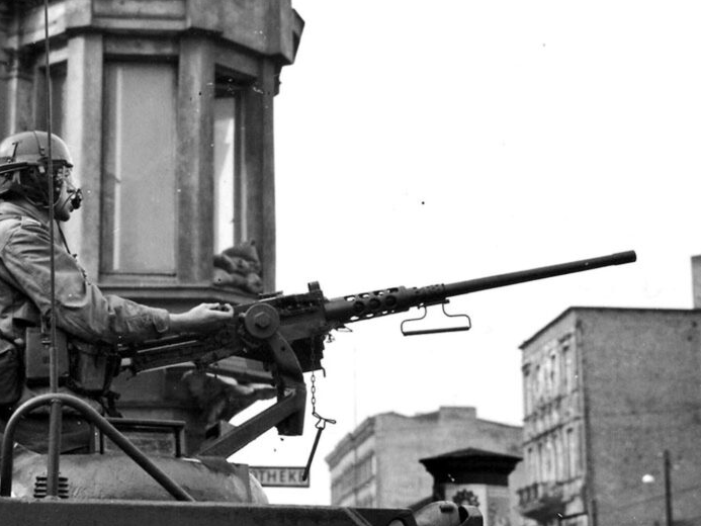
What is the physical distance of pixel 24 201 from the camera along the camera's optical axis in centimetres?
744

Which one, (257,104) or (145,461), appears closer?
(145,461)

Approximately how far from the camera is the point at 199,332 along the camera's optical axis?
736 cm

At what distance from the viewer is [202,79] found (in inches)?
772

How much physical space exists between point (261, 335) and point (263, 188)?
1295cm

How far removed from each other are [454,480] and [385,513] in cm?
1287

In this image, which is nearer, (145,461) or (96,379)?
(145,461)

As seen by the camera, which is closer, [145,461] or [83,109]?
[145,461]

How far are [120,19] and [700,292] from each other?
177 feet

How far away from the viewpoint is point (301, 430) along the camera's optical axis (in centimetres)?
768

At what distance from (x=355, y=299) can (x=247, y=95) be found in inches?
494

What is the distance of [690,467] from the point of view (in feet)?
220

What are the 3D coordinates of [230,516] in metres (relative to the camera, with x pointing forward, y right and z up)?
(5.78, -0.36, -0.75)

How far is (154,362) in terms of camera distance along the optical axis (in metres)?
7.61

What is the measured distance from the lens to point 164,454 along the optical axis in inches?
271

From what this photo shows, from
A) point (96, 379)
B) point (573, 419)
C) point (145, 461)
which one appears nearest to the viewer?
point (145, 461)

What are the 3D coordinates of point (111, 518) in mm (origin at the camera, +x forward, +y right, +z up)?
(5692, -694, -743)

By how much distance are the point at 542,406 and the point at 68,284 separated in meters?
70.3

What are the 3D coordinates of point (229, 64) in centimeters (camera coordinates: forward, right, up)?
(2015, -125, 205)

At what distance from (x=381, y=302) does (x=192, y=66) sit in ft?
38.7

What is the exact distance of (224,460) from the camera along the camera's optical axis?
710 centimetres

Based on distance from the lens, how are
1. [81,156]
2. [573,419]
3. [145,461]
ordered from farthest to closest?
[573,419], [81,156], [145,461]

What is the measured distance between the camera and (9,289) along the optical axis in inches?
277
